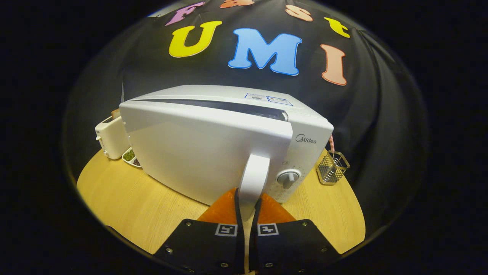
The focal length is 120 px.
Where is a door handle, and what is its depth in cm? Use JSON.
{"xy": [253, 179], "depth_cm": 10.2}
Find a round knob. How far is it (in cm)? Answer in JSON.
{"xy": [288, 178], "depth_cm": 18.3}
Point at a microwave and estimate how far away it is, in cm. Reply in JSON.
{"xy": [213, 145], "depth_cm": 12.0}
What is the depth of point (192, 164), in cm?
14.9
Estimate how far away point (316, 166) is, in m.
0.434
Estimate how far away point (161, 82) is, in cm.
50.7
